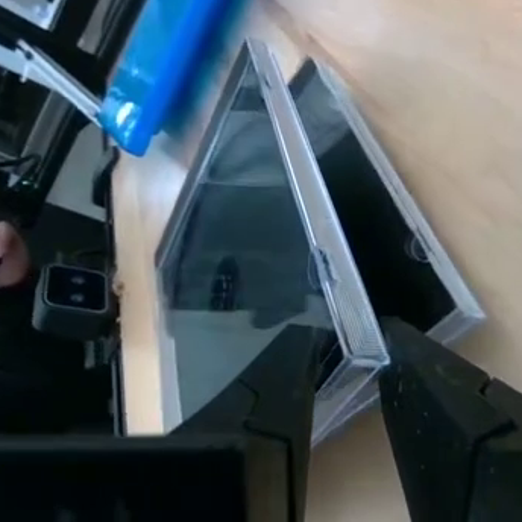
> The gripper must shift which way to line up with the blue case at (185, 5), left or right?
left
> The blue case at (185, 5): how far above or below the gripper axis, as the wrist camera sees it?
up by 9.7 cm
